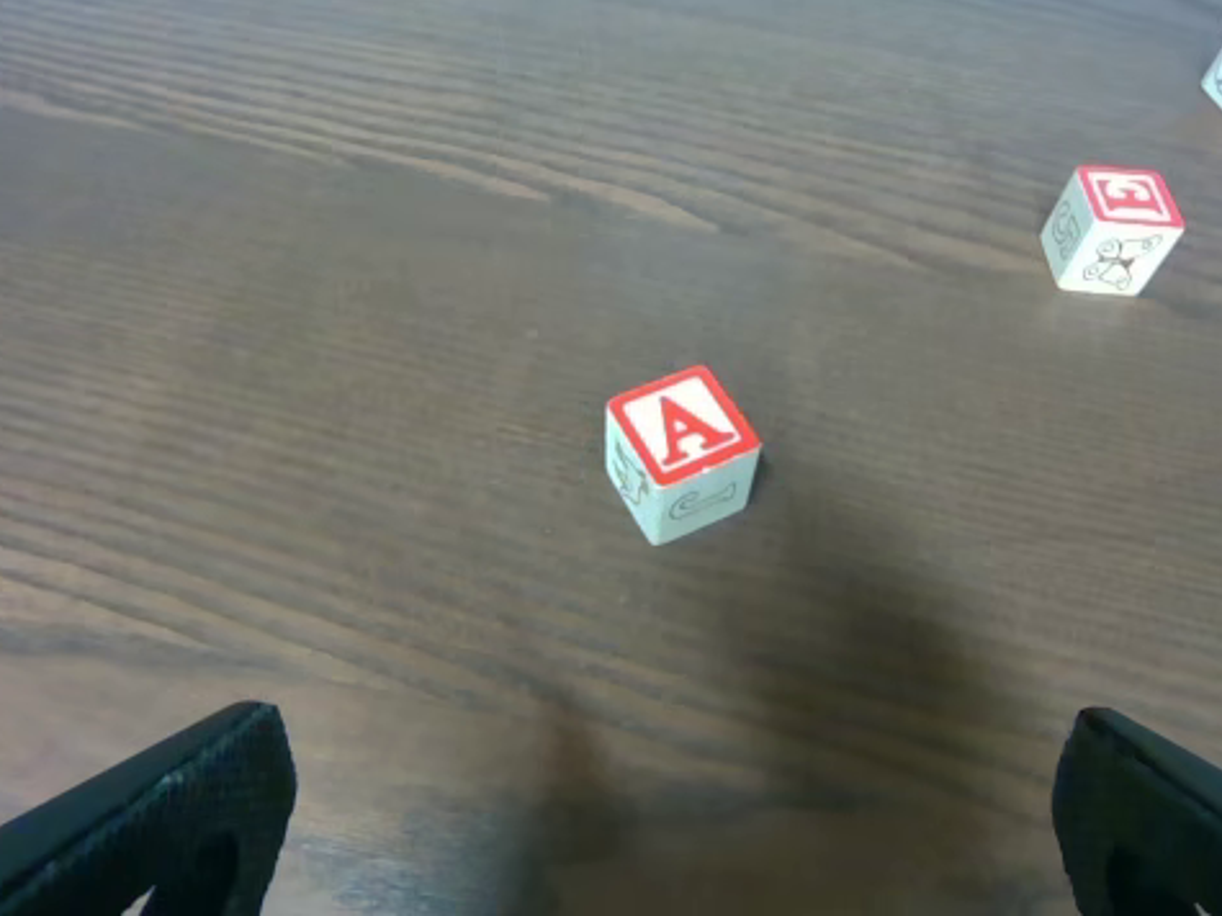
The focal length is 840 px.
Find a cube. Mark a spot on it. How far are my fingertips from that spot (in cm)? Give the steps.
Where the fingertips would meet: pixel (658, 750), depth ~ 9.5 cm
Cube: pixel (680, 441), depth ~ 20.6 cm
Forward = object depth - fingertip depth = 20.6 - 9.5 = 11.1 cm
Right of the fingertips ~ 0.4 cm
Down from the fingertips ~ -3.7 cm
Straight-line distance = sqrt(forward**2 + right**2 + down**2) = sqrt(11.1**2 + 0.4**2 + (-3.7)**2) = 11.7 cm
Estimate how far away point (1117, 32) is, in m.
0.40
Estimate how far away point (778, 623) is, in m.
0.21
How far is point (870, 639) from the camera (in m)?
0.21
